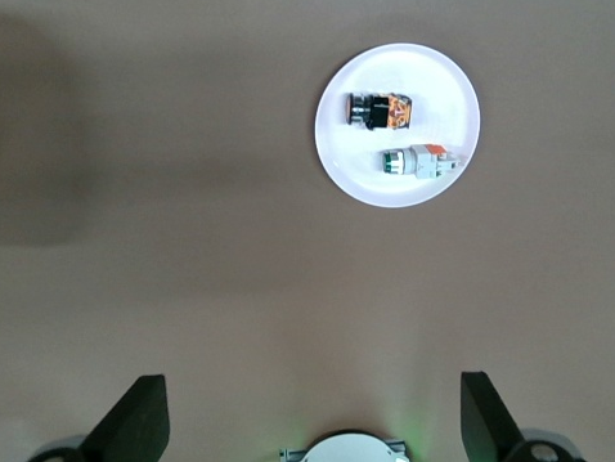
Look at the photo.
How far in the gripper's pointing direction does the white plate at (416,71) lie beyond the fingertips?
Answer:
approx. 39.4 centimeters
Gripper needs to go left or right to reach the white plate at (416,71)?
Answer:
right
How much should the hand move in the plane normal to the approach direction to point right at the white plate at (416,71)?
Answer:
9.0 centimeters to the right and 15.6 centimeters up
